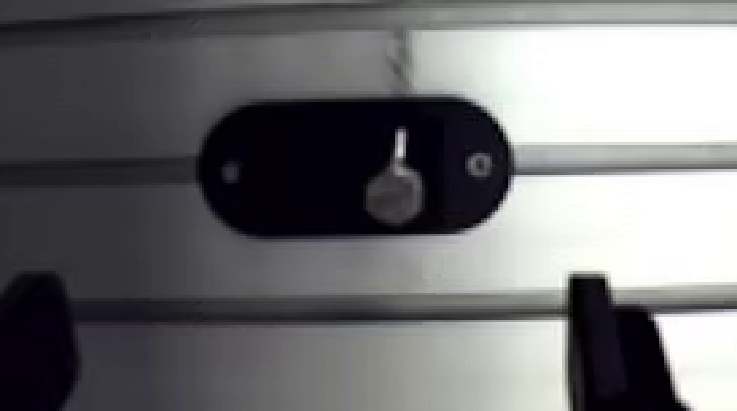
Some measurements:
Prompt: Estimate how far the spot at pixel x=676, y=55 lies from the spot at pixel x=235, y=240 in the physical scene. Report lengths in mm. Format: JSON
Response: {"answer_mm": 164}

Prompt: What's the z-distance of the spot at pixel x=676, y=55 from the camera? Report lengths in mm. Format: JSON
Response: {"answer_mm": 334}

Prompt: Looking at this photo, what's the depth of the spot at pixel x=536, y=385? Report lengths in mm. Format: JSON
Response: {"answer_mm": 354}

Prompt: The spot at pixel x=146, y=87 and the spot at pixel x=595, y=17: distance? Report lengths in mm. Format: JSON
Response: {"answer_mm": 156}

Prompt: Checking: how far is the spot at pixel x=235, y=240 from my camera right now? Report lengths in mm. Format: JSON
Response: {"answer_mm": 357}

